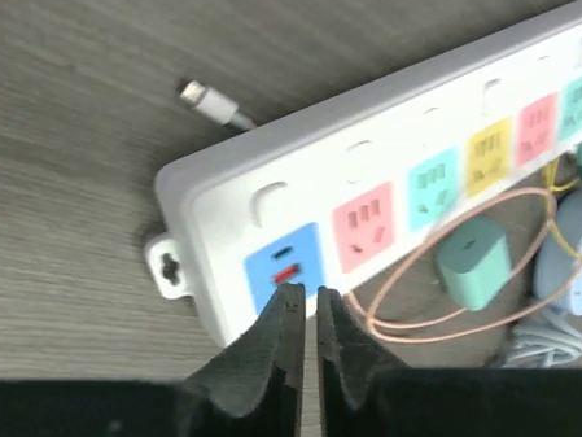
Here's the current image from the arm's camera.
foreground pick, the surface at 313,84 vs the surface at 205,88 = surface at 205,88
foreground pick, the surface at 60,153 vs the surface at 362,252 = surface at 60,153
foreground pick, the surface at 504,40 vs the surface at 139,61 = surface at 139,61
